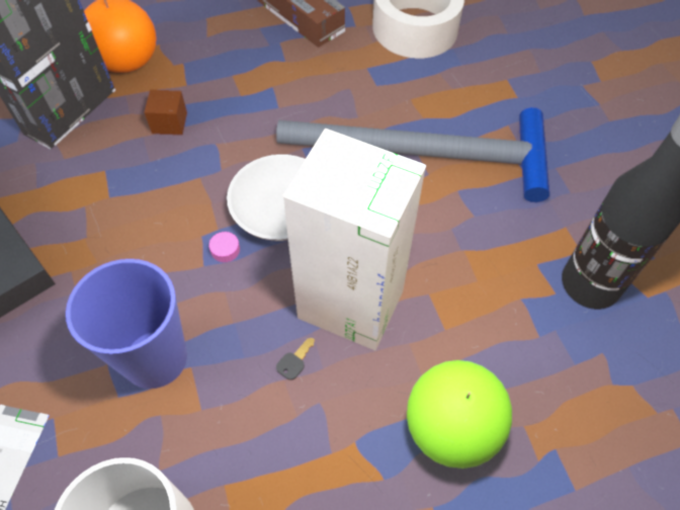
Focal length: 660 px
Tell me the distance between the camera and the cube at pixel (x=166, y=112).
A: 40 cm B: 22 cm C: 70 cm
C

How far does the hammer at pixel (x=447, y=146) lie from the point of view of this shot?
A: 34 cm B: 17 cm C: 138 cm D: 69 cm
D

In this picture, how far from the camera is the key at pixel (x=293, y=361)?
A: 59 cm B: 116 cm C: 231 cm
A

